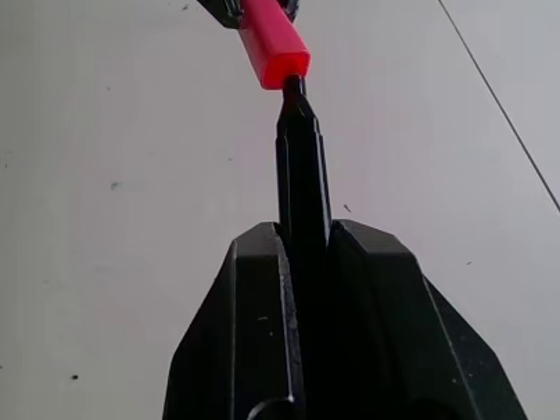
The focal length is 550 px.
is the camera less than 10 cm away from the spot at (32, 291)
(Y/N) N
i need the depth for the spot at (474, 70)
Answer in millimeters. 340 mm
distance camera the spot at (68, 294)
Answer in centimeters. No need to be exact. 20 cm
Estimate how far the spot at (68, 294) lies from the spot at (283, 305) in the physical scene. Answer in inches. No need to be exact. 6 in
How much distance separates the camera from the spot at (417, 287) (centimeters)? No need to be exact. 7 cm
